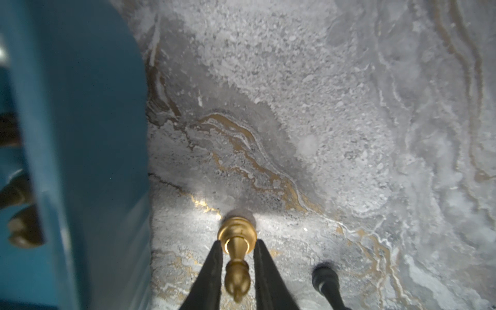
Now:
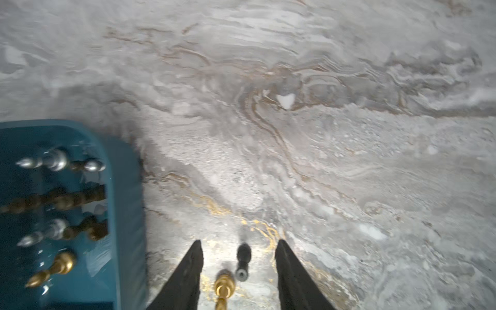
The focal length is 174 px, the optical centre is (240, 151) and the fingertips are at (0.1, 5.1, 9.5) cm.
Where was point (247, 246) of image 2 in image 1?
[330, 265]
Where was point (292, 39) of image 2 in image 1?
out of view
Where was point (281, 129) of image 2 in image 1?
[487, 64]
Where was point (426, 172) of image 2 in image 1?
out of view
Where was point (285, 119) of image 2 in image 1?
out of view
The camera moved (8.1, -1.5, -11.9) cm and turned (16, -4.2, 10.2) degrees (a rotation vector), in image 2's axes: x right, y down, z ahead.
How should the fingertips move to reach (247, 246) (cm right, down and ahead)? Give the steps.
Match in image 1: (330, 265)
Lens distortion: small
Corrected for the turn = (330, 265) rotated by (-16, 4.2, -10.2) degrees = (405, 334)
Disparity in x = 405 - 247 = 158 px
Pixels from centre = 405 - 240 = 165 px
Depth = (focal length * move right - pixels from centre * move ahead) / disparity = (174 * 8.1 - 165 * (-11.9)) / 158 = (1409.4 - (-1963.5)) / 158 = 3372.9 / 158 = 21.3 cm
Right of the camera: about 0.9 cm
Down from the camera: about 10.9 cm
Offset = (right, down, depth) - fingertips = (0.9, 10.9, 21.3) - (0.1, 5.1, 9.5) = (0.8, 5.8, 11.8) cm
If I closed now, would that point be between the fingertips? no
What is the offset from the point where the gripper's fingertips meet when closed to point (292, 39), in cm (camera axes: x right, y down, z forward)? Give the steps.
Match in image 1: out of view, so can't triangulate
Depth: about 21.3 cm
Right of the camera: about 6.4 cm
Down from the camera: about -12.9 cm
Offset = (right, down, depth) - fingertips = (6.4, -12.9, 21.3) - (0.1, 5.1, 9.5) = (6.3, -18.0, 11.8) cm
If I closed now, would that point be between the fingertips? no
